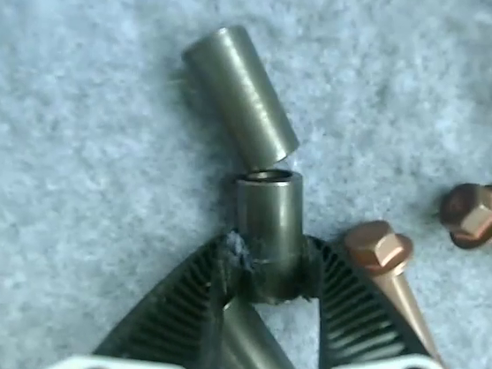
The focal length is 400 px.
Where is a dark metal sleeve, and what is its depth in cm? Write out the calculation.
Pixel: (223, 59)
Endpoints: (209, 35), (281, 159)
Size in the image = sqrt((281 - 209)^2 + (159 - 35)^2) = 143 px
Physical size ≈ 3.4 cm
Depth = focal length * physical size / size in the image = 400 * 3.4 / 143 = 9.5 cm
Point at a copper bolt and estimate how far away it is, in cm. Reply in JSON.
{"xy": [477, 213], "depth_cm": 10.5}
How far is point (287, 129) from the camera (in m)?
0.10
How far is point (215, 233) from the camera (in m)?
0.12
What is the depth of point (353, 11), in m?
0.11
